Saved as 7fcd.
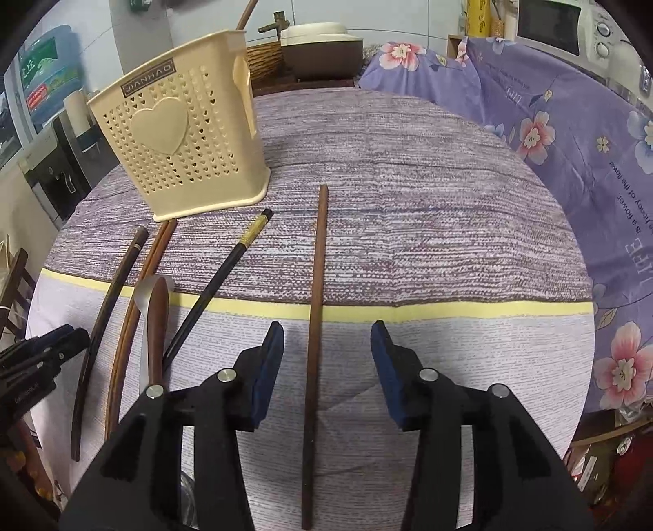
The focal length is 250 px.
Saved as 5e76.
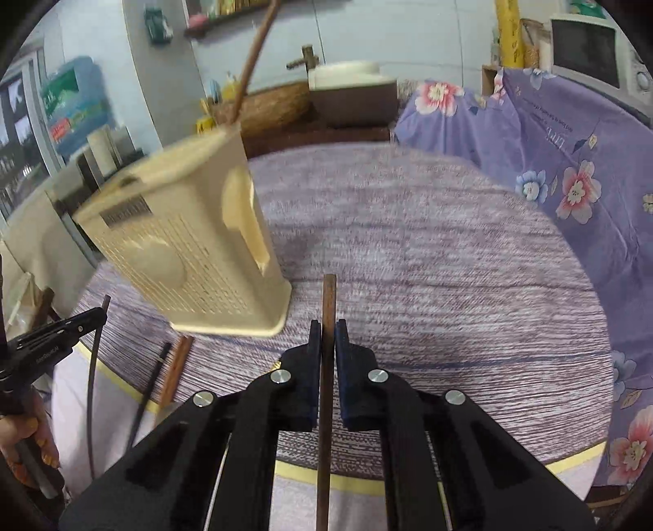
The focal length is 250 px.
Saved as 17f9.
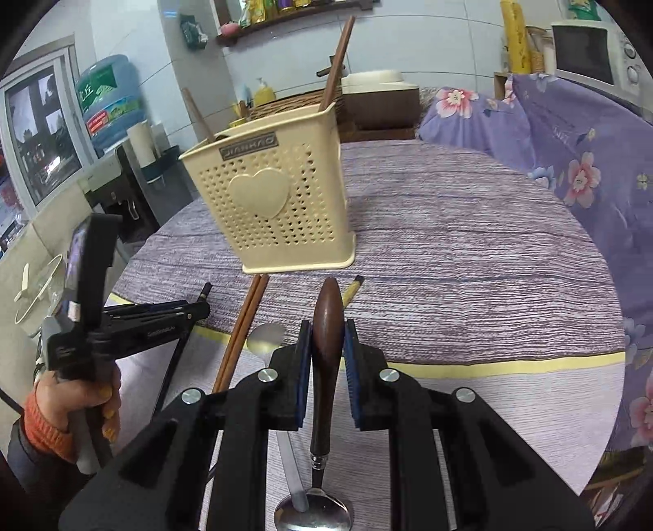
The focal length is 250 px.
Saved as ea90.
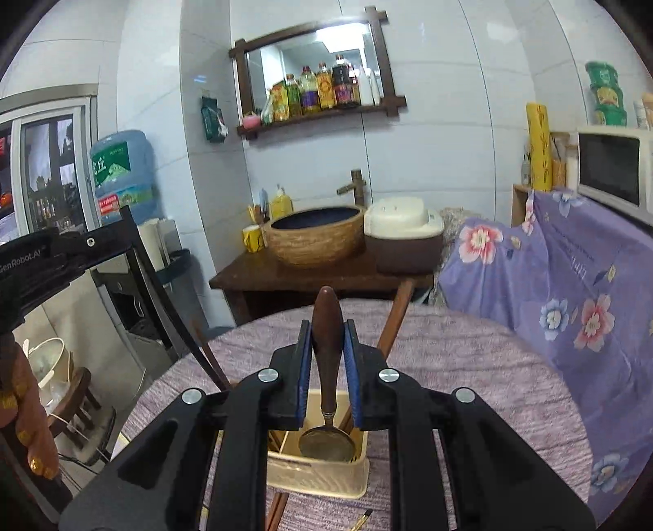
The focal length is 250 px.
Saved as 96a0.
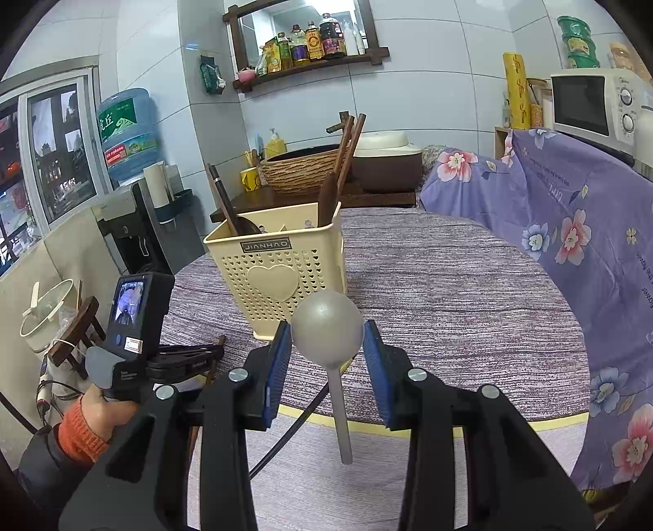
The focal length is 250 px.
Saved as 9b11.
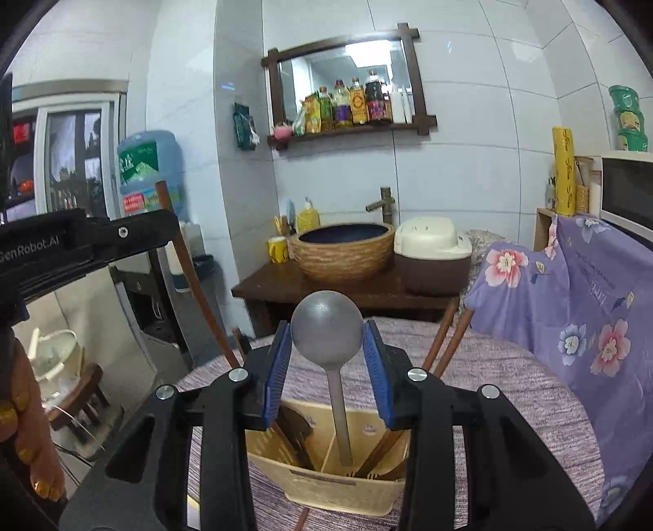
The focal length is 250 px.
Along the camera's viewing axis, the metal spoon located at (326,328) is 11.8 centimeters out.
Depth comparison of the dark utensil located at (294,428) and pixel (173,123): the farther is pixel (173,123).
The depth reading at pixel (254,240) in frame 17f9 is 25.5 centimeters.
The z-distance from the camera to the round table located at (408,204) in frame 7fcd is 20.0 centimeters.
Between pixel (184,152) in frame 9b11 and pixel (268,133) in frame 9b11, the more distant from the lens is pixel (268,133) in frame 9b11.
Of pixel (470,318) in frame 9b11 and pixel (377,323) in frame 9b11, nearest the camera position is pixel (470,318) in frame 9b11.
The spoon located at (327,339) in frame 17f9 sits 10.6 centimeters from the camera.
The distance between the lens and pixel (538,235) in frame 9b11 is 86.3 centimeters.
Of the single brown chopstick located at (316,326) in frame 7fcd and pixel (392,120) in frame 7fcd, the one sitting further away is pixel (392,120) in frame 7fcd.
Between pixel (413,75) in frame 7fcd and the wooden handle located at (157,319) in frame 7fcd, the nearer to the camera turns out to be the wooden handle located at (157,319) in frame 7fcd.
